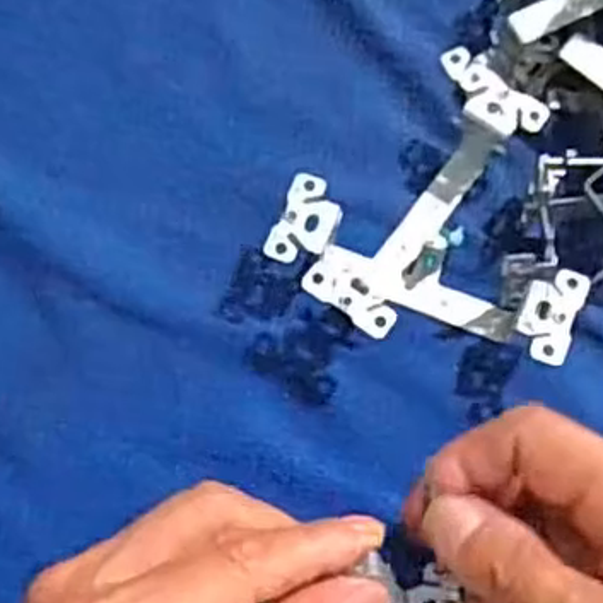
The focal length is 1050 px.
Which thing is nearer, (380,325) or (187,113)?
(380,325)

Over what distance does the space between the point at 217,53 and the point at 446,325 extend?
140 mm

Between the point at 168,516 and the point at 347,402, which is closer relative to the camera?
the point at 168,516

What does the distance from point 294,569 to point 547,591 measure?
0.221 ft

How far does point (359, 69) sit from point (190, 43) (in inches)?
2.65

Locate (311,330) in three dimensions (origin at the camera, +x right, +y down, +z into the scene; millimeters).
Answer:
(4, 11, 377)

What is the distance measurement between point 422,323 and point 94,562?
0.496ft

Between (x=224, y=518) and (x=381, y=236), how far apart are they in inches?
5.41

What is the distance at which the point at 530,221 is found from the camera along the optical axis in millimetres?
389

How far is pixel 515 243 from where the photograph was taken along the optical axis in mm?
388

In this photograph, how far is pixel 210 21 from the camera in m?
0.42

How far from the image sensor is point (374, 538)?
0.30 meters

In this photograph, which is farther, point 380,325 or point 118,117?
point 118,117

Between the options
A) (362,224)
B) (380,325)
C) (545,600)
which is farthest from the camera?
(362,224)

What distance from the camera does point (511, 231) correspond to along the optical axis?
0.39 metres

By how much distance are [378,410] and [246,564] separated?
0.350ft

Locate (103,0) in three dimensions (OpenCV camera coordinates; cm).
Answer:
(-7.9, -12.0, 42.5)

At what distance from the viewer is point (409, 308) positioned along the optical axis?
0.38m

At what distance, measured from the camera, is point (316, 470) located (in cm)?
35.8

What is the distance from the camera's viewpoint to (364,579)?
0.29 meters

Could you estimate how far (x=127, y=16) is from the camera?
1.386 feet

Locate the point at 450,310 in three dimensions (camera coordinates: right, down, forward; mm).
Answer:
(54, 3, 379)

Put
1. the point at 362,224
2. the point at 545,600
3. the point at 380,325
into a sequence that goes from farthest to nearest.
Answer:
the point at 362,224, the point at 380,325, the point at 545,600
